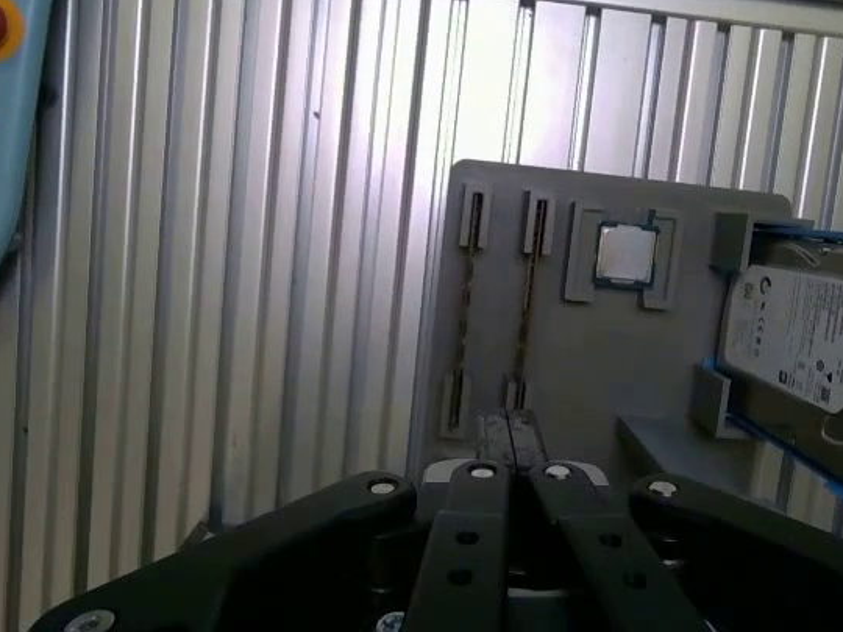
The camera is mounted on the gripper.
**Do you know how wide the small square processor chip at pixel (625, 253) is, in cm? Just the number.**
3

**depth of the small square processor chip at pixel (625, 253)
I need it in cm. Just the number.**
35

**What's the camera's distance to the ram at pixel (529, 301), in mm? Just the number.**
359

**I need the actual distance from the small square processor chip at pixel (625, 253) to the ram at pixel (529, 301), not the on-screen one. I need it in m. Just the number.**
0.06

